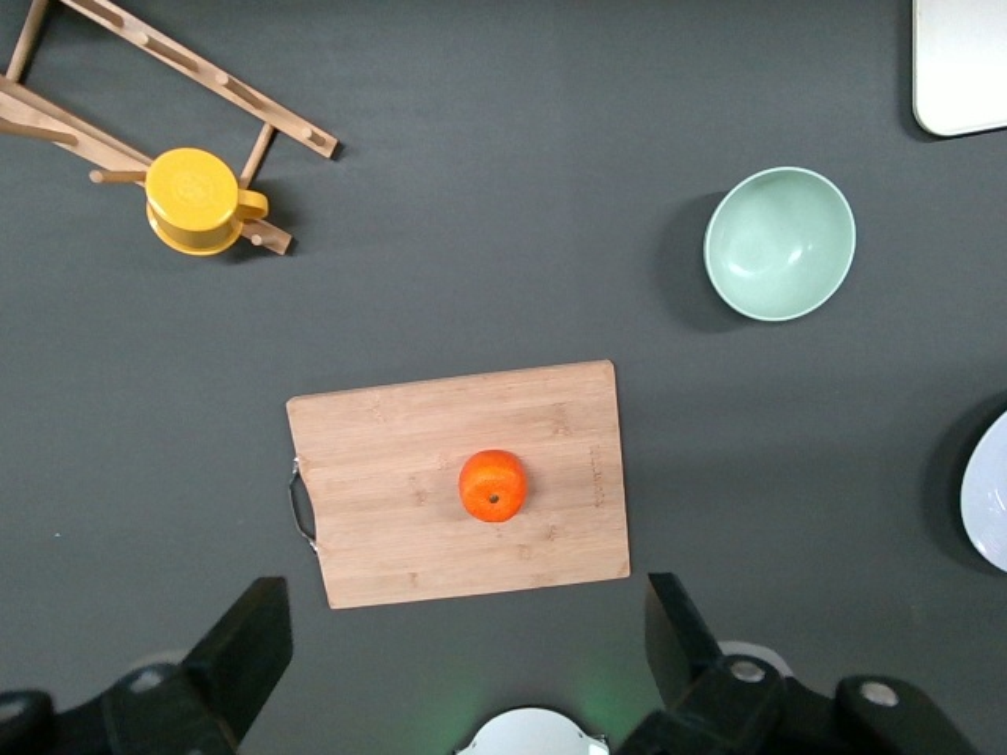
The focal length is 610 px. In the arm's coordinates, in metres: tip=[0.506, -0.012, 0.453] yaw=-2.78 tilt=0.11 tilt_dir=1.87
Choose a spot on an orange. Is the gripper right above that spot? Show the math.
Orange: at (491, 480)
Spot straight below the gripper: (500, 355)
Error right in the picture: about -0.010 m
Error up in the picture: about -0.108 m
Picture right, in the arm's axes = (cos(yaw), sin(yaw)) = (cos(-2.78), sin(-2.78)) = (-0.935, -0.354)
Picture up, in the arm's axes = (-sin(yaw), cos(yaw)) = (0.354, -0.935)
Move = error right * picture right + error up * picture up = -0.010 * (-0.935, -0.354) + (-0.108) * (0.354, -0.935) = (-0.029, 0.105) m
Goal = tip + move = (0.506, -0.012) + (-0.029, 0.105) = (0.477, 0.093) m
Length of the move = sqrt((-0.029)^2 + 0.105^2) = 0.109 m
Lined up (within 0.02 m)? 0.109 >= 0.02, so no
